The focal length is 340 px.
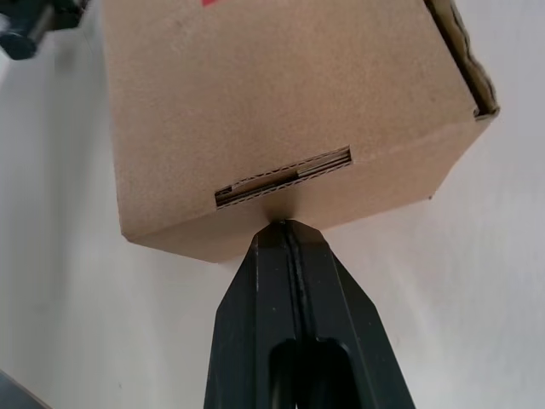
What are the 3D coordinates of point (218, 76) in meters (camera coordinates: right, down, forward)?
(-0.013, -0.034, 0.091)

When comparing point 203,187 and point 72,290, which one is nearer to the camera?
point 203,187

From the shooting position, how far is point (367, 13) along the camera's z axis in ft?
0.278

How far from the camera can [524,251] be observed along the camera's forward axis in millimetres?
115

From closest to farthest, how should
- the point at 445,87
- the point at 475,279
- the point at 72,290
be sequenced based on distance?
the point at 445,87 → the point at 475,279 → the point at 72,290

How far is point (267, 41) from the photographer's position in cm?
9.1

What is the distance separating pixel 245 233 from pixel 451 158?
61mm

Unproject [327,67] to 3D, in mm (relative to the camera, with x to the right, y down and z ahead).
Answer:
(15, -33, 83)

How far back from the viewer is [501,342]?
0.110 metres

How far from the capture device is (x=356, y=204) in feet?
0.361

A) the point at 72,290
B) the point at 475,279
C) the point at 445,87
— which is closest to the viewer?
the point at 445,87

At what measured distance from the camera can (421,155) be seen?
79mm

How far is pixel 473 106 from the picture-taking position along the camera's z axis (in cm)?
7.1

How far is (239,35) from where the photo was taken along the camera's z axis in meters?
0.093

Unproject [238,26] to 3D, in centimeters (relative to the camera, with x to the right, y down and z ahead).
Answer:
(-0.8, -5.0, 9.5)

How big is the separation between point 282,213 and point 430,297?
0.227 feet

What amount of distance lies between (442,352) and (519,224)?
0.053 meters

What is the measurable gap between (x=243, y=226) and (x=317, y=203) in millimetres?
22

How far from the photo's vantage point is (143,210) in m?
0.082

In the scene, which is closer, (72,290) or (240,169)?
(240,169)

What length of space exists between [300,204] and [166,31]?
65 mm

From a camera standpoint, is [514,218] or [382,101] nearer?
[382,101]

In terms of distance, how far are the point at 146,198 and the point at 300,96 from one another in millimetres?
45
